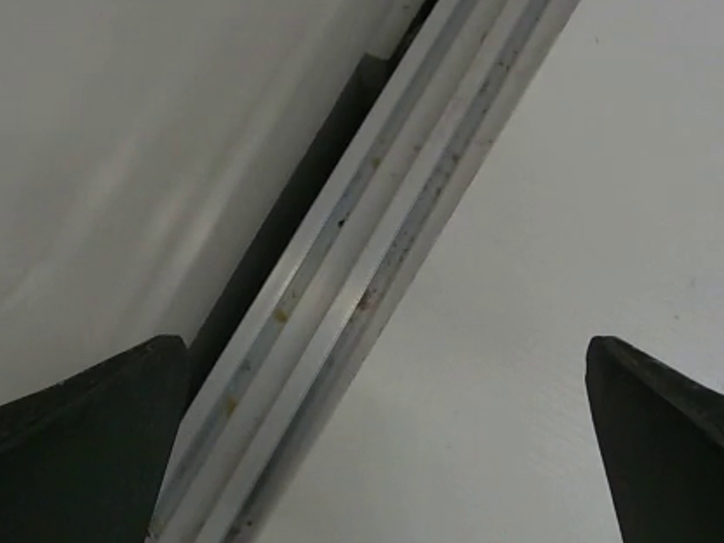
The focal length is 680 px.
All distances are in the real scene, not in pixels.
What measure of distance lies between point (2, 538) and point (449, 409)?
0.20 m

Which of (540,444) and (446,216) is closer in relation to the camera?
(540,444)

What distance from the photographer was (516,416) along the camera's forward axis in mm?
265

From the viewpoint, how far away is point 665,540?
104 mm

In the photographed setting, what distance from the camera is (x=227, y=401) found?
300mm

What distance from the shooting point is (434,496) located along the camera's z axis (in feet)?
0.85

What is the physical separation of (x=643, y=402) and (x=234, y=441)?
0.21 m

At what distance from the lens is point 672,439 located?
3.94 inches

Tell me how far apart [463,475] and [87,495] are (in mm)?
177

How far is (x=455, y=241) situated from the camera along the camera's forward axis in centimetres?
28.7

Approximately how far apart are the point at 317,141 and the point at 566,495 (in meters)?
0.20

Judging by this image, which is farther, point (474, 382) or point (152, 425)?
point (474, 382)

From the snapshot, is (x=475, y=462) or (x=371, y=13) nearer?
(x=475, y=462)

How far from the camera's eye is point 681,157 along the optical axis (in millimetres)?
289

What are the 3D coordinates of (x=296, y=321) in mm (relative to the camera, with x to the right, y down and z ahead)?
(-28, 22, 304)

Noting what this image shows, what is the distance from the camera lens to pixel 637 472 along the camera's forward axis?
11.6 cm

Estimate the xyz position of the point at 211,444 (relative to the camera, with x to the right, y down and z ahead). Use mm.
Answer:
(-63, 73, 293)
